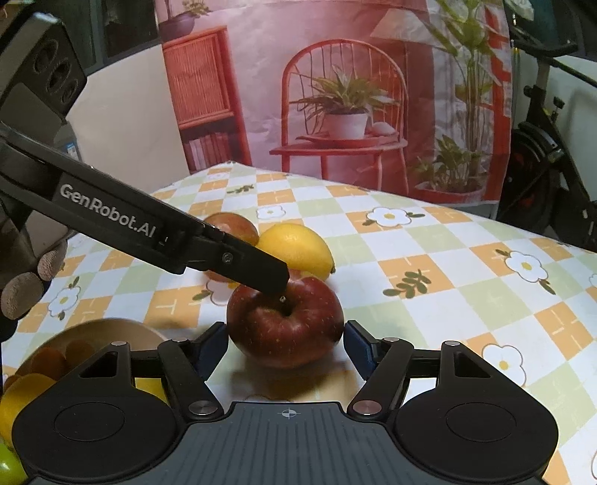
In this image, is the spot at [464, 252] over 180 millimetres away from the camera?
Yep
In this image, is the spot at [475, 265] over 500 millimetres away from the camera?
Nope
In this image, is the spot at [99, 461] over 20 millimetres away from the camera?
Yep
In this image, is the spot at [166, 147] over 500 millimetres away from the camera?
Yep
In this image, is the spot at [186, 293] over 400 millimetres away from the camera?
Nope
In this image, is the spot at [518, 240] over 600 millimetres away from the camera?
Nope
